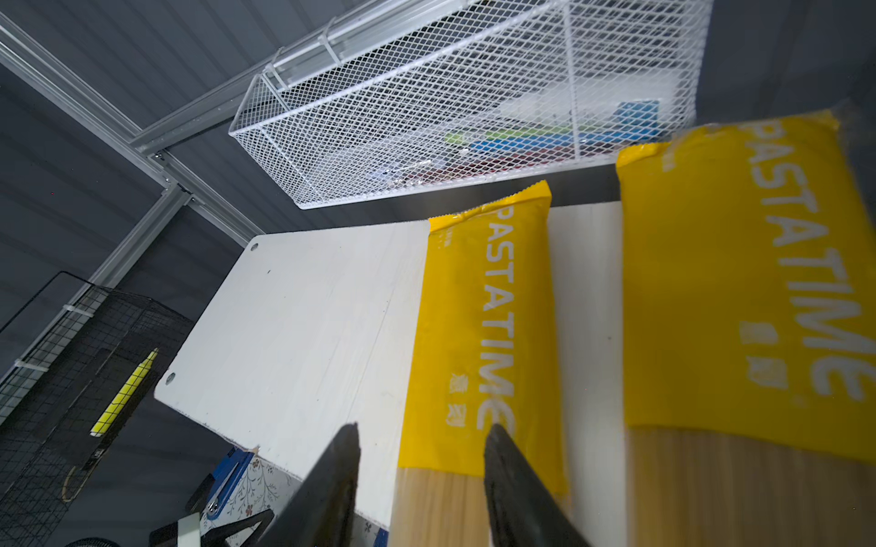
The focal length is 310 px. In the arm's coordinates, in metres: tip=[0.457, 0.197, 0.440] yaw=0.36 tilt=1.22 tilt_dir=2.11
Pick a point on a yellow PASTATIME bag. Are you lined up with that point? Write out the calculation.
Yellow PASTATIME bag: at (749, 244)
Where the gripper would land if it went straight down: (464, 466)
Offset right in the picture ≈ 0.126 m
Offset up in the picture ≈ 0.058 m
Picture right, in the arm's axes = (cos(yaw), sin(yaw)) = (cos(0.36), sin(0.36)) = (0.936, 0.352)
Picture up, in the arm's axes = (-sin(yaw), cos(yaw)) = (-0.352, 0.936)
Move = offset right × picture right + offset up × picture up = 0.126 × (0.936, 0.352) + 0.058 × (-0.352, 0.936) = (0.098, 0.099) m
Target = tip + move = (0.457, 0.197) + (0.098, 0.099) = (0.555, 0.296) m
Distance to move = √(0.098² + 0.099²) = 0.139 m
Lined up (within 0.02 m)? 0.139 ≥ 0.02, so no
